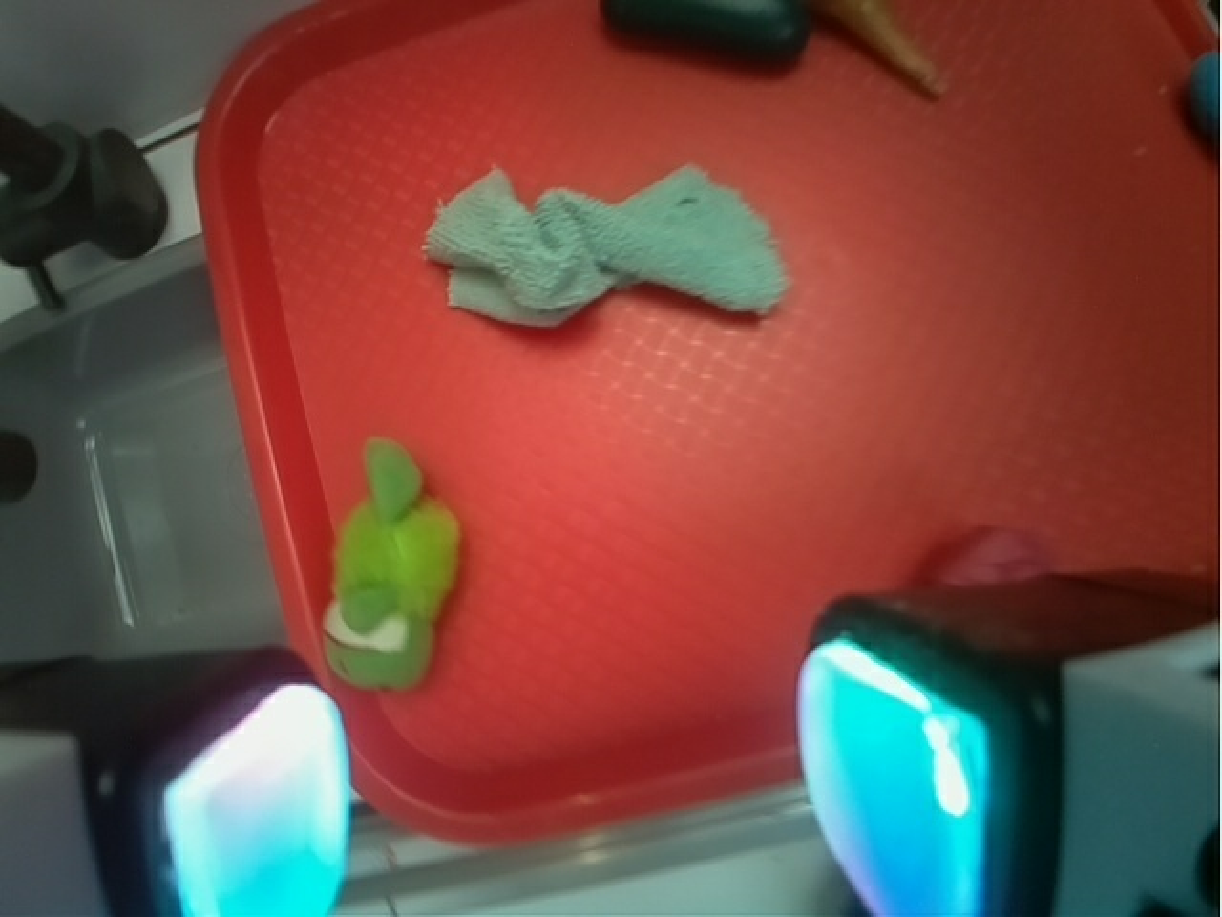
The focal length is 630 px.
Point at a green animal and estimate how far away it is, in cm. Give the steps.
Location: (392, 570)
Edges: (335, 552), (454, 589)
Apparent size = sqrt((454 - 335)^2 + (589 - 552)^2) = 125 px
True size ≈ 3.6 cm
Depth = focal length * true size / apparent size = 630 * 3.6 / 125 = 18.1 cm
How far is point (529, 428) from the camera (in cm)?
20.6
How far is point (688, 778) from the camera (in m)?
0.181
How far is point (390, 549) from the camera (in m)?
0.176
